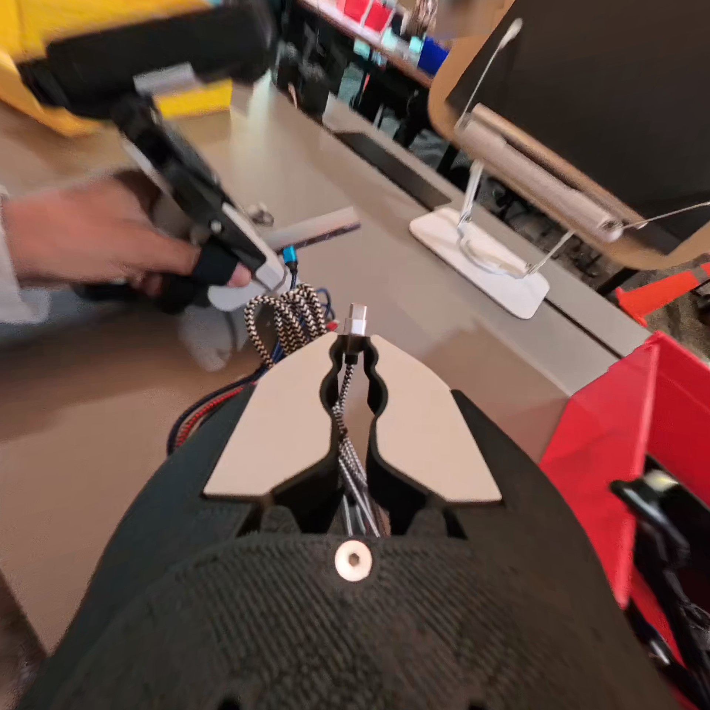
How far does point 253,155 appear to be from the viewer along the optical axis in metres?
0.42

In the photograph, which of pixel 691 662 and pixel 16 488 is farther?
pixel 691 662

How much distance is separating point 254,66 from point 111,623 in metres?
0.24

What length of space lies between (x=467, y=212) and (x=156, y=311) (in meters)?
0.47

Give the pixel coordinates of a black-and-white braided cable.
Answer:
(292,315)

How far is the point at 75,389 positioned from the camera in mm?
182

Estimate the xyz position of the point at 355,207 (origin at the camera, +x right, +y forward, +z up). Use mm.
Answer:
(1, 435, 215)

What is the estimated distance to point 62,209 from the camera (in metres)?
0.16

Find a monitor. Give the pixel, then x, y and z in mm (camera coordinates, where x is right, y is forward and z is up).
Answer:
[595, 96], at (234, 289, 251)

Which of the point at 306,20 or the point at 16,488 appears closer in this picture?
the point at 16,488

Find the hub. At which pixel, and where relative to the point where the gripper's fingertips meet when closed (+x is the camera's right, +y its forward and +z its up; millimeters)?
(315, 230), offset (-30, 83, 88)

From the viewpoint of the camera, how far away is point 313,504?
0.244 feet

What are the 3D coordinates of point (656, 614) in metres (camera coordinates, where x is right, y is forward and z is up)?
(0.228, 0.225, -0.196)

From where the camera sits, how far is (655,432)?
0.31m

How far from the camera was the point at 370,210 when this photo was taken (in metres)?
0.45

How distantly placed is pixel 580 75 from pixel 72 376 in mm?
502

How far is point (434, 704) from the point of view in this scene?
0.04 m

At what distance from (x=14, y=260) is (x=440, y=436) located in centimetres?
21.7

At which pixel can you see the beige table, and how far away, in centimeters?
[384, 192], 50.0 centimeters

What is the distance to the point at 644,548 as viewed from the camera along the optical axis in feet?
0.55

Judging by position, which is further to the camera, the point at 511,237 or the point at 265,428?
the point at 511,237
